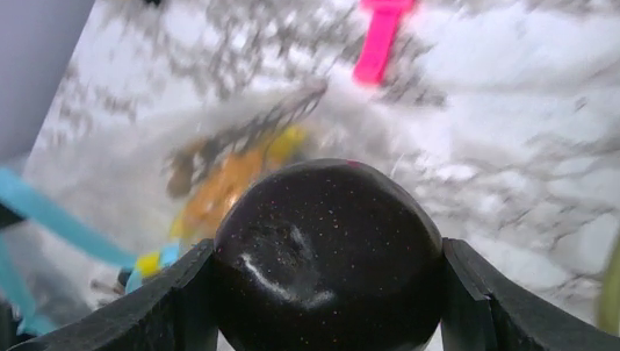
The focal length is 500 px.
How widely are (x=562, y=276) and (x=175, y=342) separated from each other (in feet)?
1.04

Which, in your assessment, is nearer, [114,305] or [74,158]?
[114,305]

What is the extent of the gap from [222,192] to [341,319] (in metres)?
0.32

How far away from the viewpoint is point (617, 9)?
0.35m

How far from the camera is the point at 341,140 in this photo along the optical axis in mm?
461

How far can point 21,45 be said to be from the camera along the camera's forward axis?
717 millimetres

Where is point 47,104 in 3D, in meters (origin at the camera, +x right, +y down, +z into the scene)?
(-0.383, -0.104, 0.776)

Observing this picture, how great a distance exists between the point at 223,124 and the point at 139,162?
0.434ft

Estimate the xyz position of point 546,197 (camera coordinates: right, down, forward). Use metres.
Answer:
(0.173, 0.016, 0.353)

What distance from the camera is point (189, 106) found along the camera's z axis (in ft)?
1.91

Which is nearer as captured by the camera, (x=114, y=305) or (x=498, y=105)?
(x=114, y=305)

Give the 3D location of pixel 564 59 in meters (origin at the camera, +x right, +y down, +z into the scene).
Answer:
(0.192, -0.087, 0.362)

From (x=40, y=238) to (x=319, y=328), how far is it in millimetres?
693

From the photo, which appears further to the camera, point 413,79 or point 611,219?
point 413,79

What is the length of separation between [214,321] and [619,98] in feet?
1.09

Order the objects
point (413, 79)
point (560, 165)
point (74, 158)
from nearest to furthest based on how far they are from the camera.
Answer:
point (560, 165) < point (413, 79) < point (74, 158)

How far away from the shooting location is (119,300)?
10.0 centimetres

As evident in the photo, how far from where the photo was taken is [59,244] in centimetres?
67.8

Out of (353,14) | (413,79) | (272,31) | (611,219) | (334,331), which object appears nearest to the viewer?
(334,331)

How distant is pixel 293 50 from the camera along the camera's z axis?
51.1 cm

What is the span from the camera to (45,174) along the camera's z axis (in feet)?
2.37

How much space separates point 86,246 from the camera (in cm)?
28.8

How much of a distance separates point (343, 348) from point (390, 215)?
3.3 cm
